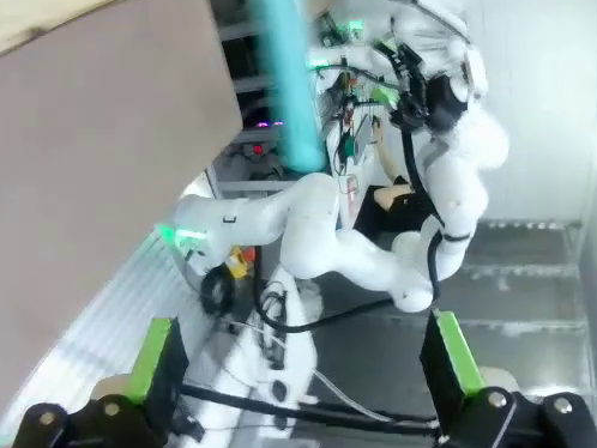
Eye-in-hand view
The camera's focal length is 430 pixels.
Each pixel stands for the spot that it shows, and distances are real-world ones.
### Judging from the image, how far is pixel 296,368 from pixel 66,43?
126 centimeters

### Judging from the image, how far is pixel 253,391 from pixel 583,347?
395 centimeters

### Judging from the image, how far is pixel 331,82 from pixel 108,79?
152 centimeters

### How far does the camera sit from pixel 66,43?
56 centimeters

